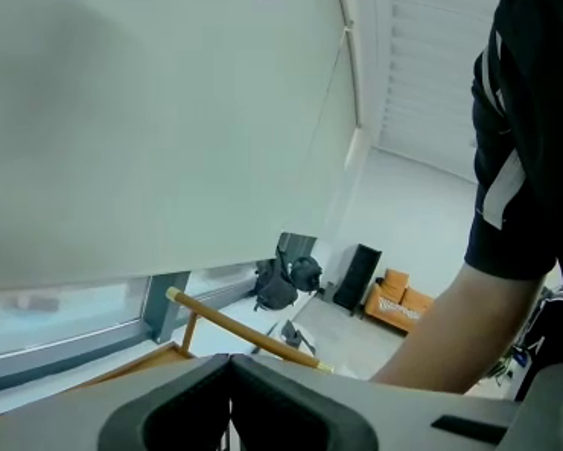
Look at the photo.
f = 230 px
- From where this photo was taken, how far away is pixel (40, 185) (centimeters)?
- 24.7cm
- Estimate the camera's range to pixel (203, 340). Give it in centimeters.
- 89.4cm
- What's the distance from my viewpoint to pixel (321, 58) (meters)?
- 1.152m
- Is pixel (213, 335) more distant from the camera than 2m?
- nope
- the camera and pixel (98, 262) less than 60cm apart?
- yep
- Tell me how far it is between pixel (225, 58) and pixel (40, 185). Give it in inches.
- 21.8in
